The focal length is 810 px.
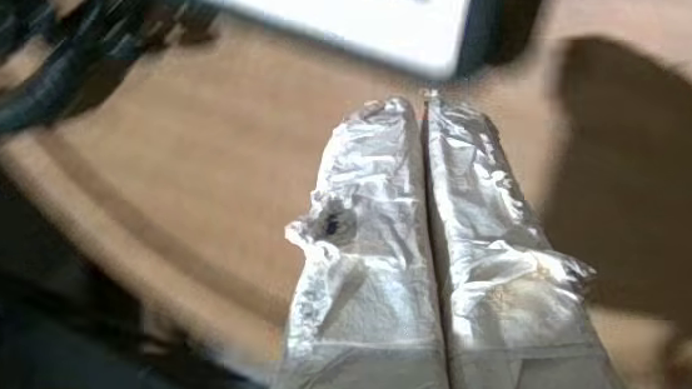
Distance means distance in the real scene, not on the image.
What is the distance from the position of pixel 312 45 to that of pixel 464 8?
3.8 cm

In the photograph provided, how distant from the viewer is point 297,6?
181 millimetres

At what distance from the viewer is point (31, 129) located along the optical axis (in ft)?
0.829

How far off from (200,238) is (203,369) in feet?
0.860

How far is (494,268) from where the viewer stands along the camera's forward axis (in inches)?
3.39

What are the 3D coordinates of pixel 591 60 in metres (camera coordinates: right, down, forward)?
(0.057, -0.031, 0.186)

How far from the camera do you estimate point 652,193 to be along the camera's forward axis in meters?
0.191

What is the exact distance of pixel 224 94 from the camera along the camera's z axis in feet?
0.788

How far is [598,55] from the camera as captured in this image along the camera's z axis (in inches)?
7.26

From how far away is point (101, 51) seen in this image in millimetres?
217

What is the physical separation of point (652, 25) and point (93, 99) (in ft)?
0.573

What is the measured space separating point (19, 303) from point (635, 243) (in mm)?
437

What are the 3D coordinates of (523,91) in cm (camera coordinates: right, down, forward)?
(4.3, -2.5, 19.5)

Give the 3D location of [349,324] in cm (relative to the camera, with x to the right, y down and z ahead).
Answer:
(0.0, 1.3, 8.1)

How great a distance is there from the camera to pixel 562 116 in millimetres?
194

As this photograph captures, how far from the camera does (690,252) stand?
19.1 cm
